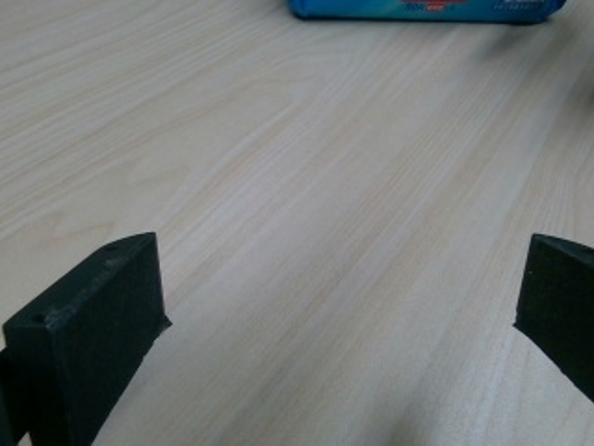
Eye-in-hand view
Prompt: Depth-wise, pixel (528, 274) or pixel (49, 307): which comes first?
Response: Pixel (49, 307)

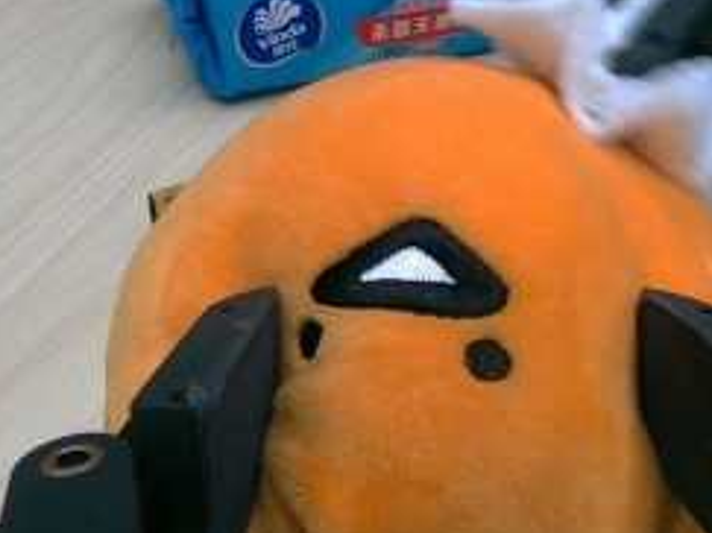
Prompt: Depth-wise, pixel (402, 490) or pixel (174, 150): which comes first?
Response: Pixel (402, 490)

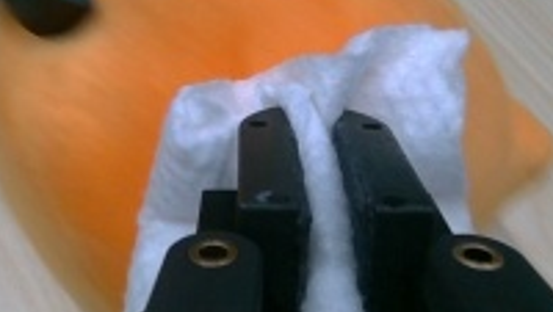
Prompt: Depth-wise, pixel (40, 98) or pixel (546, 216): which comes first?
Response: Pixel (40, 98)

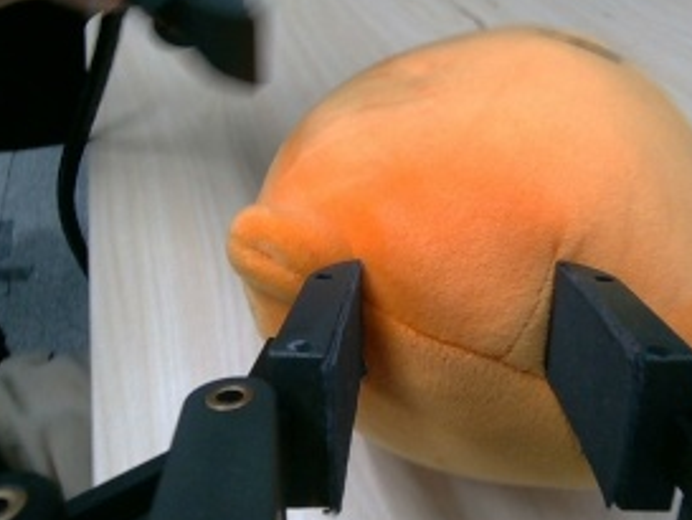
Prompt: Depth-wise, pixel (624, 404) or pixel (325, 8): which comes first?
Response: Pixel (624, 404)

